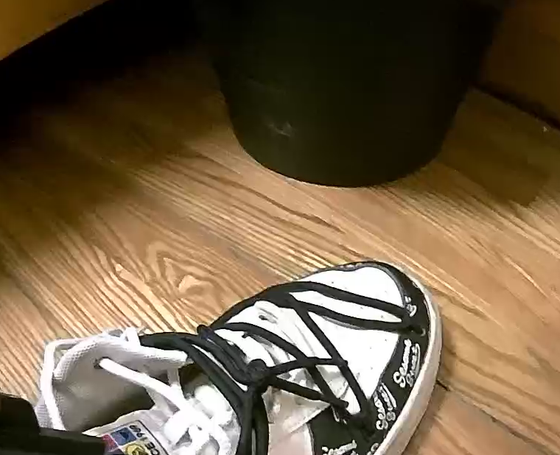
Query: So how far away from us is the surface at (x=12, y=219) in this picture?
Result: about 41.5 cm
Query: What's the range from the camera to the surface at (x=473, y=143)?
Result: about 46.3 cm
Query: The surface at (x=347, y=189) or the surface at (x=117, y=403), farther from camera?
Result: the surface at (x=347, y=189)
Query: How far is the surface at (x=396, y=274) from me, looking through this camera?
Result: about 29.1 cm
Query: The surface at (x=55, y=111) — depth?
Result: about 51.7 cm
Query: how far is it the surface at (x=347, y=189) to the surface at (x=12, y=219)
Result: about 27.2 cm
